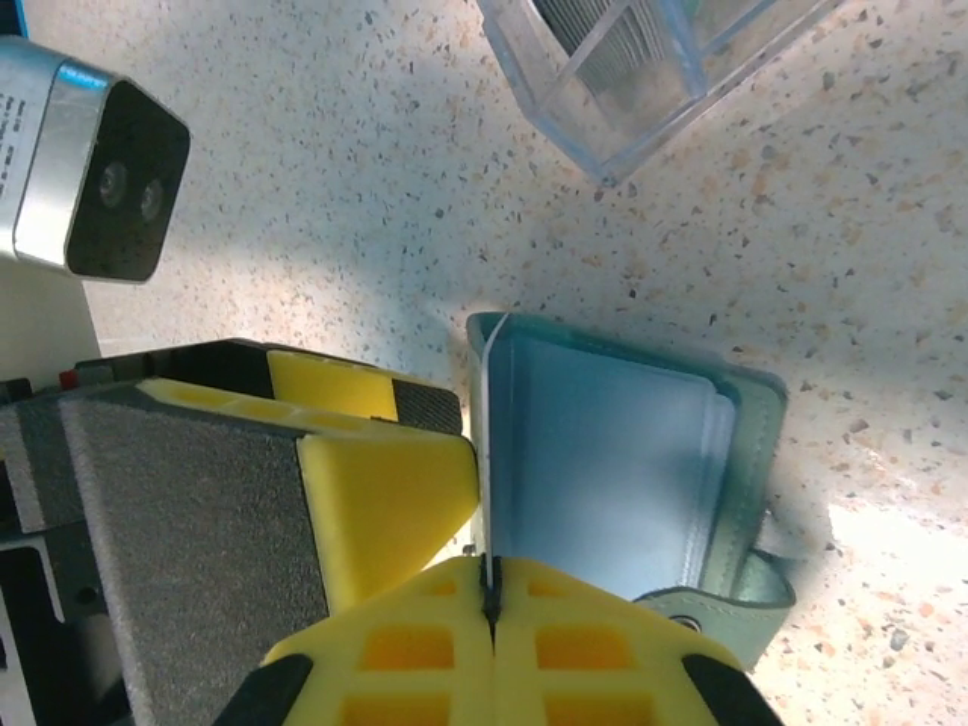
Query: The holder at (605, 454) within 4 inches of the fingers' ends?
Result: yep
